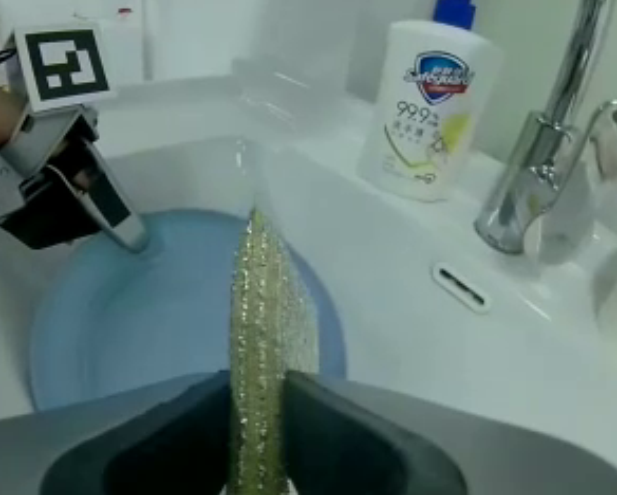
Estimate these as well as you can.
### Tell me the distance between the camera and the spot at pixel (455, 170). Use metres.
About 0.264 m.

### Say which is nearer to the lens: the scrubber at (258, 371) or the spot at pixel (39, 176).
The scrubber at (258, 371).

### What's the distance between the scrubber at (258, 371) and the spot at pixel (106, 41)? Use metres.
About 1.240 m.

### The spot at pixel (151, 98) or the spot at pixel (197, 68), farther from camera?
The spot at pixel (197, 68).

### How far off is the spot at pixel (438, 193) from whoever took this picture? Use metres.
About 0.277 m.

